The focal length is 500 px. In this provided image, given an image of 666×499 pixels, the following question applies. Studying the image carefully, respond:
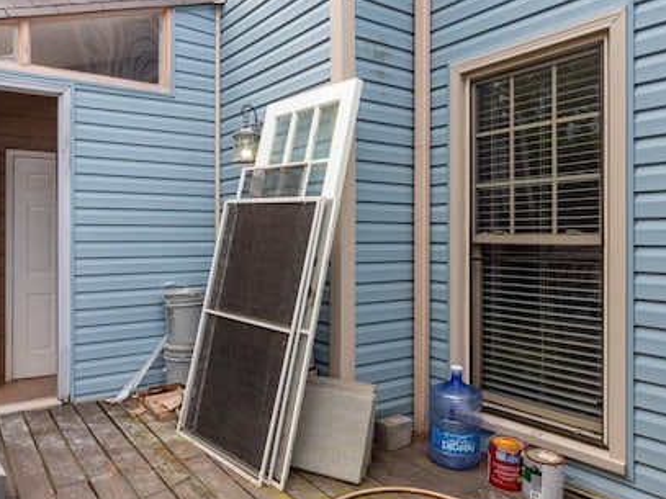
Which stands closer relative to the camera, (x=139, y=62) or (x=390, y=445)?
(x=390, y=445)

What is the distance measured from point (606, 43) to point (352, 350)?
192cm

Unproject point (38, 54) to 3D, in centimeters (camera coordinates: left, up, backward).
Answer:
(194, 128, -309)

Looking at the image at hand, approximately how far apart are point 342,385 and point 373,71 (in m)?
1.76

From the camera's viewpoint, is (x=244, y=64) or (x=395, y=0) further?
(x=244, y=64)

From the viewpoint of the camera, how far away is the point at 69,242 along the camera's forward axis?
10.5ft

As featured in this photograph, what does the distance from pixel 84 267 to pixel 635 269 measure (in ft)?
10.3

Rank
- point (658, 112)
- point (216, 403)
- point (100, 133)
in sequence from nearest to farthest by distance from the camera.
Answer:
1. point (658, 112)
2. point (216, 403)
3. point (100, 133)

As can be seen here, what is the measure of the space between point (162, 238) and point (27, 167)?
1532 millimetres

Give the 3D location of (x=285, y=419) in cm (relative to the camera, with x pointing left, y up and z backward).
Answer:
(23, -79, -234)

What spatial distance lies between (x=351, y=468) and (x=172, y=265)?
2038 mm

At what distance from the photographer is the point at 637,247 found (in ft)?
7.39

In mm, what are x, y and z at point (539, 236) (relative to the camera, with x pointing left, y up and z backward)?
(-1016, 68, -2644)

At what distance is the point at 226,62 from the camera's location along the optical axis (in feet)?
12.4

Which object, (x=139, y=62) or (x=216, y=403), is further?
(x=139, y=62)

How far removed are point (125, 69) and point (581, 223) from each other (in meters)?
3.05

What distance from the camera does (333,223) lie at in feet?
7.92

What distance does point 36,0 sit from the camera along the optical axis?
299cm

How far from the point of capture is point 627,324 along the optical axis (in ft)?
7.44

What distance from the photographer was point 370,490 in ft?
7.53

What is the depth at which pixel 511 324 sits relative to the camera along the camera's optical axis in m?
2.81

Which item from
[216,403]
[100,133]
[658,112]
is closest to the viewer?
[658,112]

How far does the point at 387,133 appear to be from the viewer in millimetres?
2991
